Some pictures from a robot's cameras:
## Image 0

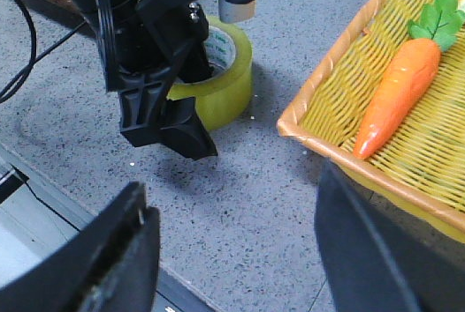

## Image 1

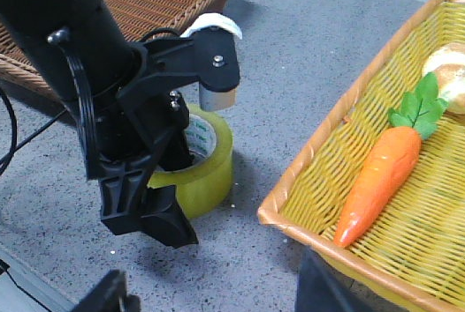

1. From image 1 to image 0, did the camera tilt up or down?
down
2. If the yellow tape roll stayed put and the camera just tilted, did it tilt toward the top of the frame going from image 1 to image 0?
no
